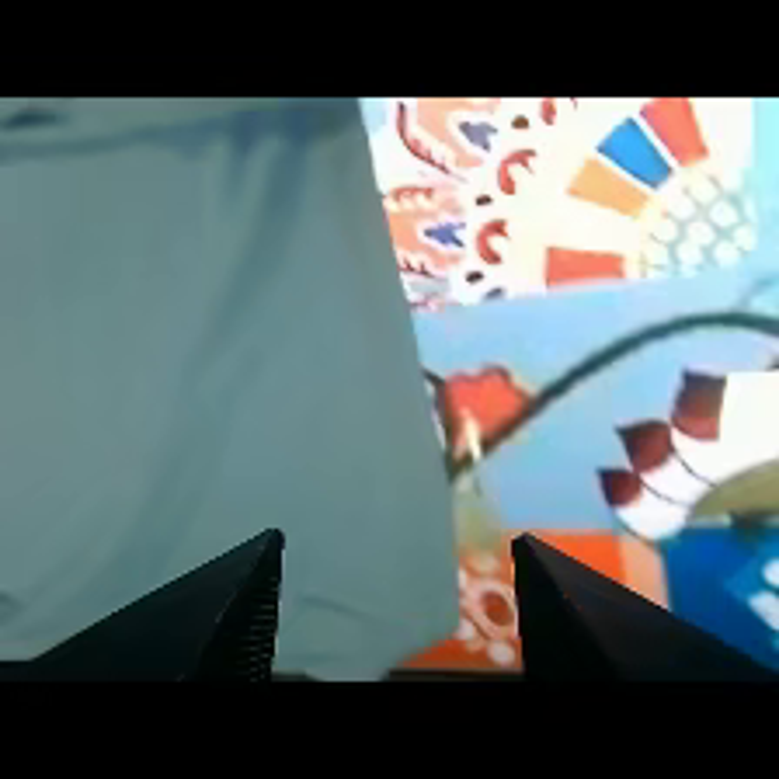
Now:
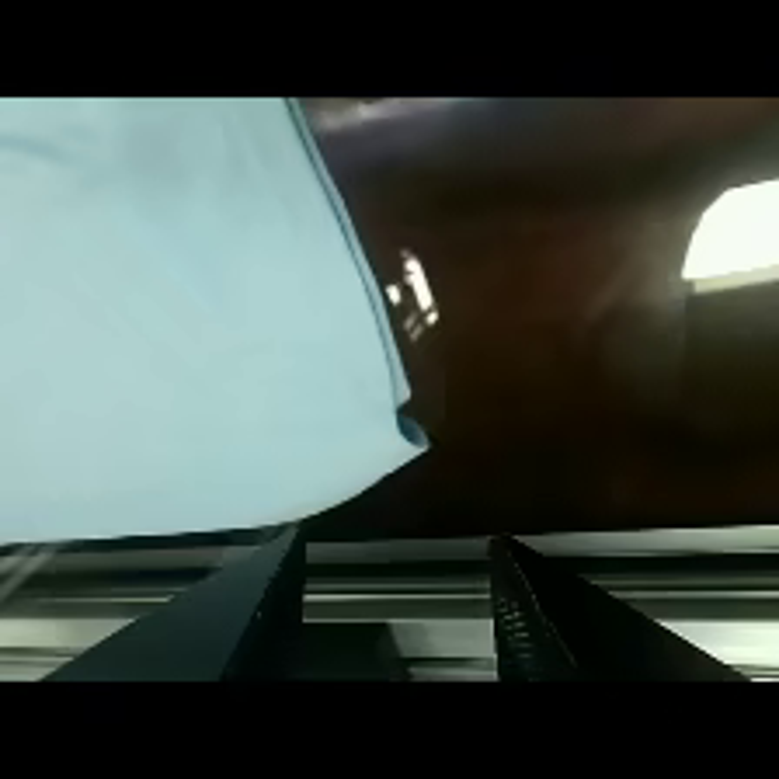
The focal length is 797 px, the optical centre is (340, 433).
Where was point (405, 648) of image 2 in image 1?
out of view
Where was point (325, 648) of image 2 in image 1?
out of view
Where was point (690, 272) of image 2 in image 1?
out of view
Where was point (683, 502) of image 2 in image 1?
out of view
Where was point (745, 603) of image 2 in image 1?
out of view
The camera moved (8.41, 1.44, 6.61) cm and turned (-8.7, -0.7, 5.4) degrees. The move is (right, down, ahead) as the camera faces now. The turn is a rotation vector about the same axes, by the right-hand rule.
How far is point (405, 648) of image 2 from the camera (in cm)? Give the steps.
Match in image 1: out of view, so can't triangulate
Depth ≈ 39.9 cm
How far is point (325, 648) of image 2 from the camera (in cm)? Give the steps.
Match in image 1: out of view, so can't triangulate
Depth ≈ 40.5 cm
